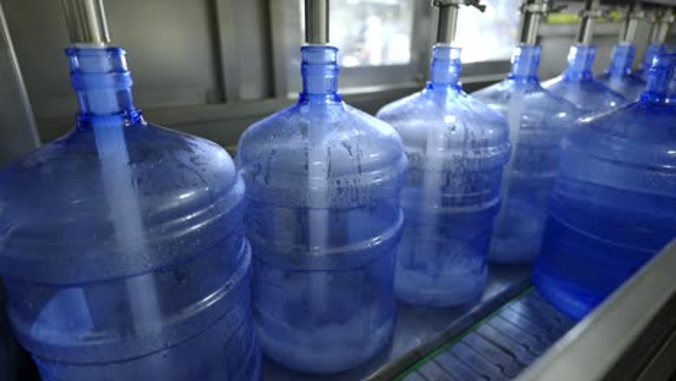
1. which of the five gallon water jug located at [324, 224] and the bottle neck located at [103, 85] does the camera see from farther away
The five gallon water jug
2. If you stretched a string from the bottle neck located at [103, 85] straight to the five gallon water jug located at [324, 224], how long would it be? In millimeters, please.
Approximately 349 mm
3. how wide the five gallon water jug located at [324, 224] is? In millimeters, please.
Approximately 239 mm
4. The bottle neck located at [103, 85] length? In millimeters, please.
Approximately 88 mm
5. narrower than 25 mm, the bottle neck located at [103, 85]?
No
